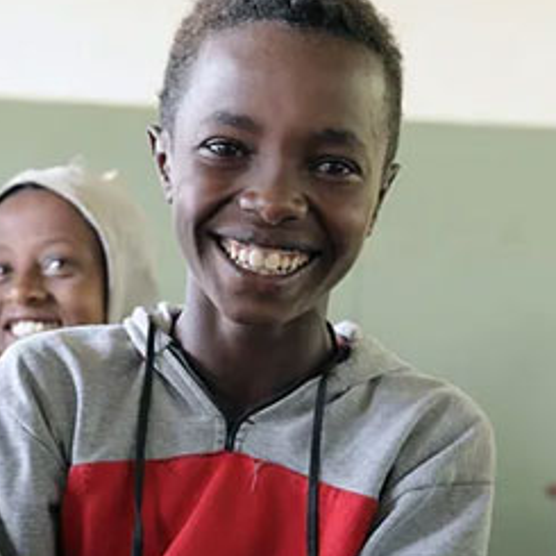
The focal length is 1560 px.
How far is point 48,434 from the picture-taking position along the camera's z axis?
1158 mm

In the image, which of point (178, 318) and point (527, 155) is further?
point (527, 155)

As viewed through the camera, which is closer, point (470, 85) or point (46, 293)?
point (46, 293)

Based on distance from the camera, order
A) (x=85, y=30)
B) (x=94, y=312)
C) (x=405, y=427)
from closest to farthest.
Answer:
(x=405, y=427) → (x=94, y=312) → (x=85, y=30)

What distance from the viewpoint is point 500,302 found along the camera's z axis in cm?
413

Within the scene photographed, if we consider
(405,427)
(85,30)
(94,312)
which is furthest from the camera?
(85,30)

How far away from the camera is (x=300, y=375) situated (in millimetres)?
1246

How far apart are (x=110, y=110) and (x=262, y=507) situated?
2945 mm

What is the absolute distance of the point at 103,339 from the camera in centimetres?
123

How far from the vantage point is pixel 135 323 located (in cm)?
124

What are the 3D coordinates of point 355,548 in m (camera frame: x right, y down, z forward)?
(0.06, 0.20, 1.14)

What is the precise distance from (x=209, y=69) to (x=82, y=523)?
0.36m

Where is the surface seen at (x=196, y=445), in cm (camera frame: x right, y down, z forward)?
(-6, 13, 118)

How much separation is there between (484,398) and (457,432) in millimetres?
2944

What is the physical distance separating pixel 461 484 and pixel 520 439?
9.83 ft

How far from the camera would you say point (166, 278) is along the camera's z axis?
3.94m

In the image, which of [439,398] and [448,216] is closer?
[439,398]

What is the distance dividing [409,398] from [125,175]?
2810mm

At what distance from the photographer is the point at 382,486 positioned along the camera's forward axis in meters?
1.17

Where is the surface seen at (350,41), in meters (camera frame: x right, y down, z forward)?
(0.06, -0.18, 1.22)

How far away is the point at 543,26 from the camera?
4209 millimetres

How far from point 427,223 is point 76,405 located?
9.80 feet

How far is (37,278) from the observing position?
2301mm
